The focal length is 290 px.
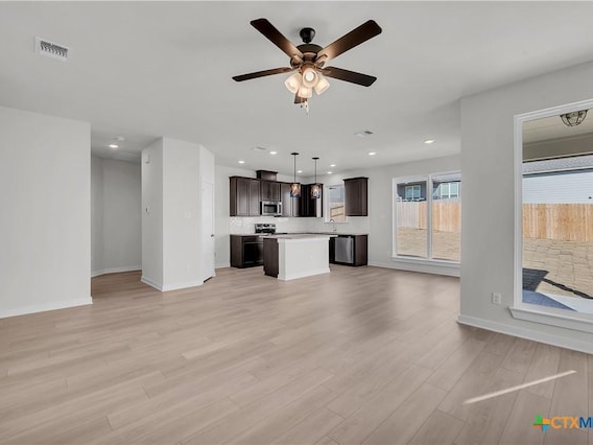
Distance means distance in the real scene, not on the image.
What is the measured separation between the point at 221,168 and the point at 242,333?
217 inches

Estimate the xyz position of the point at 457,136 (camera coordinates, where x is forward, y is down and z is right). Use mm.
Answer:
(5125, -1507, 2816)

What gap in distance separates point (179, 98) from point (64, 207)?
240 cm

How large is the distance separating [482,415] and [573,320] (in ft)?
5.83

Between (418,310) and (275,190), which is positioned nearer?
(418,310)

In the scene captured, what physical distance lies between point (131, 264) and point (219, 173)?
10.5ft

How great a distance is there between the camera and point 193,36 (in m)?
2.25

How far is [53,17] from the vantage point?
2021mm

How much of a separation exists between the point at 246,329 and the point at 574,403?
276 cm

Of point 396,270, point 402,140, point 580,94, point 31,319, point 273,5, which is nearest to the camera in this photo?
point 273,5

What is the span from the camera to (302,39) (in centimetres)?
226

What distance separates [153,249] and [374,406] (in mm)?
4741

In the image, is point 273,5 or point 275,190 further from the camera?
point 275,190

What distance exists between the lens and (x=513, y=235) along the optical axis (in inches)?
126

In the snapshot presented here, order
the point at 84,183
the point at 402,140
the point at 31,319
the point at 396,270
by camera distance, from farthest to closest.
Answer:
the point at 396,270 → the point at 402,140 → the point at 84,183 → the point at 31,319

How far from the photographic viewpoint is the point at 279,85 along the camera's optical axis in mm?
3096

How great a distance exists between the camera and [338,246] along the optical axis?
826cm

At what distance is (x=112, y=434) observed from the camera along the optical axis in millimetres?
1638

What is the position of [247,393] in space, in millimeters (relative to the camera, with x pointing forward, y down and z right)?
(2059, 1234, -354)

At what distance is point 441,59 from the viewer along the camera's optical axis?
8.75 ft

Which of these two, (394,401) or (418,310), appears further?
(418,310)

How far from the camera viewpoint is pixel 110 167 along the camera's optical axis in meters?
6.65

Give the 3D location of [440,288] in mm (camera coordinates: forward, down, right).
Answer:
(5363, 1222, 2628)
